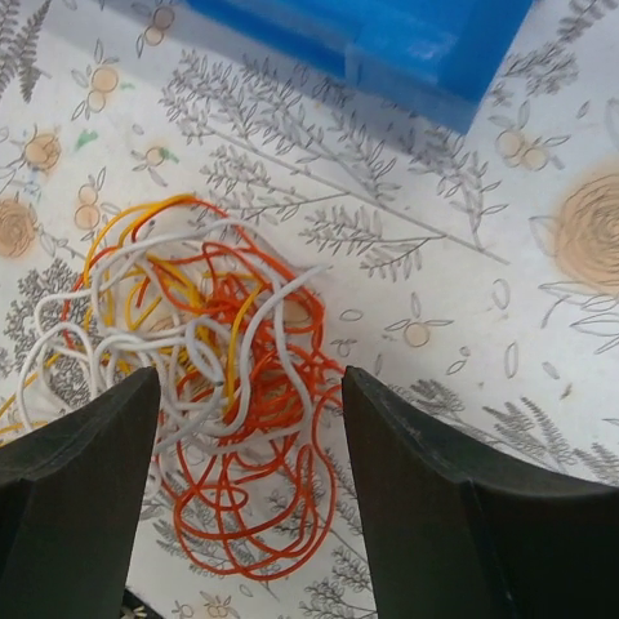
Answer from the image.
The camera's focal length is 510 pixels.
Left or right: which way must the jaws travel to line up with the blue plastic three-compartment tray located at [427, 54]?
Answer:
right
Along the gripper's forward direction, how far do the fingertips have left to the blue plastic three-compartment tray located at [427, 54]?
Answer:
5.9cm
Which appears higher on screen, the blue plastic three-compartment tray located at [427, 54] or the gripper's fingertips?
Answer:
the blue plastic three-compartment tray located at [427, 54]
